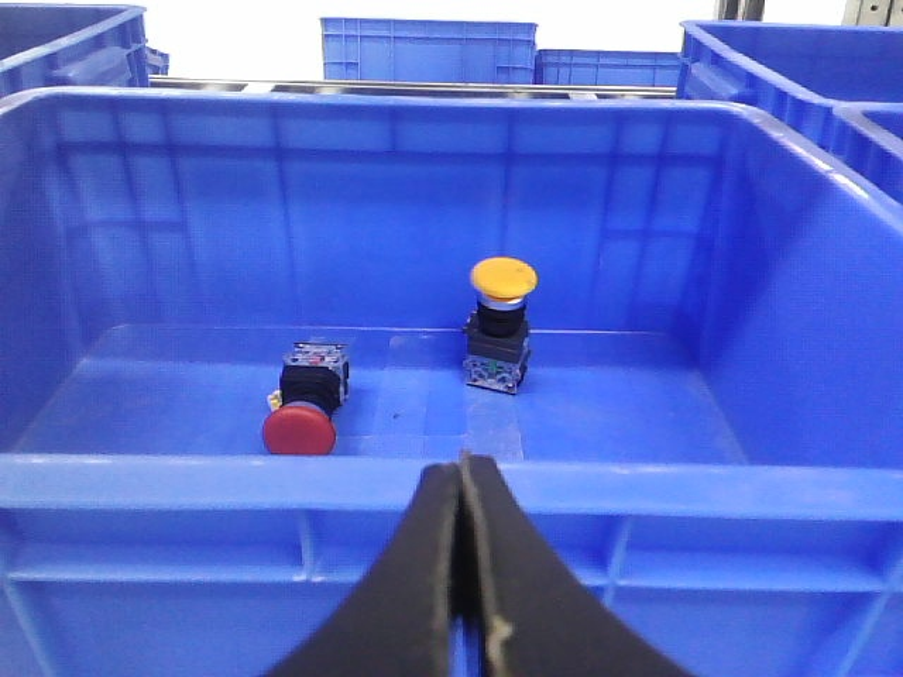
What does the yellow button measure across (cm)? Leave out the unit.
3.6
